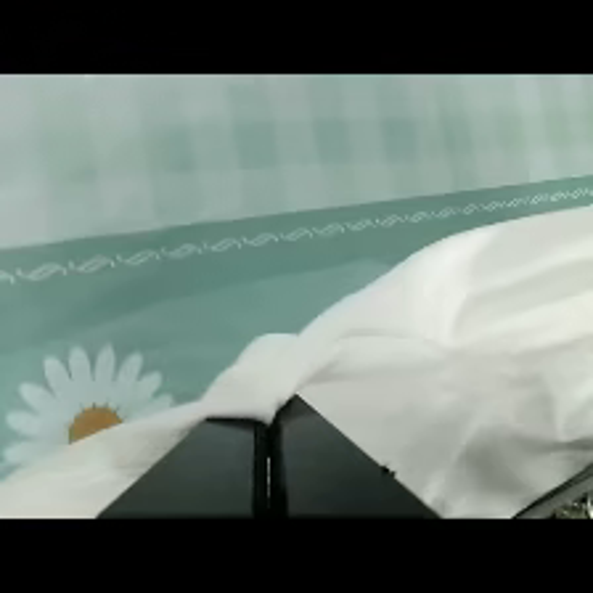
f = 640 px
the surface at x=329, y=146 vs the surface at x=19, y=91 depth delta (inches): 4.8
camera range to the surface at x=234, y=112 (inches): 20.7
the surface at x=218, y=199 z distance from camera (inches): 20.0
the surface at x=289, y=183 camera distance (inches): 21.4
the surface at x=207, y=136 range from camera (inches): 20.1
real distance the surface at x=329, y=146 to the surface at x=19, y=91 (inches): 10.2
